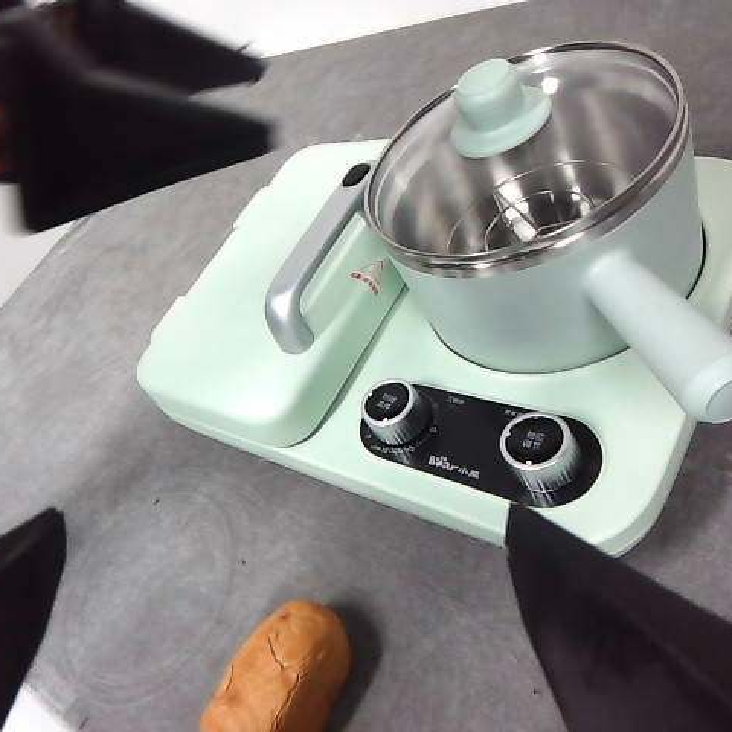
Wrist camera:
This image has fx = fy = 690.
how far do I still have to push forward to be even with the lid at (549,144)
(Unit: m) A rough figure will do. 0.27
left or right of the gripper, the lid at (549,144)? right
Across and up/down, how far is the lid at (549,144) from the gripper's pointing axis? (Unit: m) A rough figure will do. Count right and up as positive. [0.14, 0.05]
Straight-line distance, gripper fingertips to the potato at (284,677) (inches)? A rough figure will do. 10
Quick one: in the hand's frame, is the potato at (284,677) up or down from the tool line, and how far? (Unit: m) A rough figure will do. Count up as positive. -0.20
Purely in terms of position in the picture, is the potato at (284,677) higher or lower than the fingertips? lower
